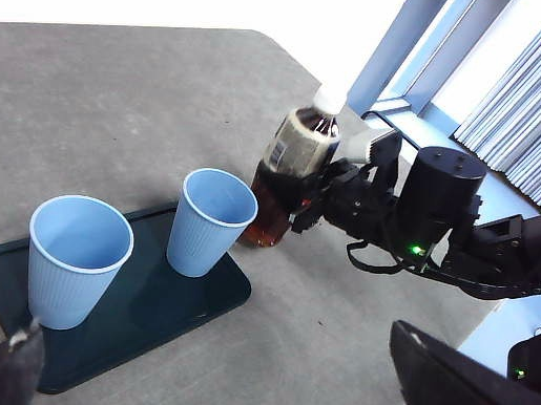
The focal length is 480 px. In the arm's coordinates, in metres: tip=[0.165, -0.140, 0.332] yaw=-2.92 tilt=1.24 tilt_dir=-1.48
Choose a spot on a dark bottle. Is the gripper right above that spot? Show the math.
Dark bottle: pixel (289, 165)
Going straight down, the gripper lands: below the image
Error right in the image ≈ 0.133 m
Error up in the image ≈ 0.353 m
Image right, in the arm's axes = (cos(yaw), sin(yaw)) = (cos(-2.92), sin(-2.92)) = (-0.976, -0.220)
Image up, in the arm's axes = (-sin(yaw), cos(yaw)) = (0.220, -0.976)
Move = error right · image right + error up · image up = 0.133 · (-0.976, -0.220) + 0.353 · (0.220, -0.976) = (-0.052, -0.374) m
Target = tip + move = (0.165, -0.140) + (-0.052, -0.374) = (0.113, -0.514) m
Distance to move = √((-0.052)² + (-0.374)²) = 0.378 m
Lined up (within 0.02 m)? 0.378 ≥ 0.02, so no
